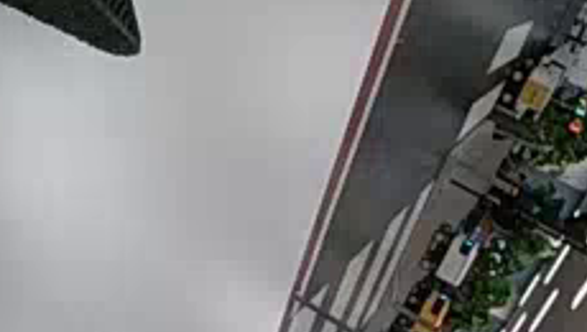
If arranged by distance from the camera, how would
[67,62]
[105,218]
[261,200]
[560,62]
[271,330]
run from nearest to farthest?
1. [67,62]
2. [105,218]
3. [261,200]
4. [271,330]
5. [560,62]

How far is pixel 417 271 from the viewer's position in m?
7.569

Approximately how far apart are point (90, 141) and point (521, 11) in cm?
644.1

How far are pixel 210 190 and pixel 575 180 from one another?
27.125 feet

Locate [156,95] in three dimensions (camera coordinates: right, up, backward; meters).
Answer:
(-0.074, 0.039, -0.321)

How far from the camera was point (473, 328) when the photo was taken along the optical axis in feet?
24.609

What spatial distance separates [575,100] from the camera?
25.015 feet

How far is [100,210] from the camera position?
32.7cm

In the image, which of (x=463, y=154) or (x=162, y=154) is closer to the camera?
(x=162, y=154)

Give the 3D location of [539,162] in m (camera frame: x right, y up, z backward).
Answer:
(3.519, 0.062, -7.547)

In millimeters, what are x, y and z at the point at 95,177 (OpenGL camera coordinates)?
(-104, -7, -310)

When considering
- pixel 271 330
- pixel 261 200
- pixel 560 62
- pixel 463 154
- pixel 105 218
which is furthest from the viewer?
pixel 560 62

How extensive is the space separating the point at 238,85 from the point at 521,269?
314.83 inches

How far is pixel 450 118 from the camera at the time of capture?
17.462 feet

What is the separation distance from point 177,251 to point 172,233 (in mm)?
23

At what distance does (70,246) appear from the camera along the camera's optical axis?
0.320m

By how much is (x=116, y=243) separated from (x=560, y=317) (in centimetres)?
801.4

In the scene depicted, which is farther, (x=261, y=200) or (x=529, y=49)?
(x=529, y=49)

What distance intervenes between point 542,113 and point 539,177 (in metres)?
0.916

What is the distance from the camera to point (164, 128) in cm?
34.0

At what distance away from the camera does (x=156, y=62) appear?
30.8cm

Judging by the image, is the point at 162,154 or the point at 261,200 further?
the point at 261,200

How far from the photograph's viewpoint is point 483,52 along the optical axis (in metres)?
5.257
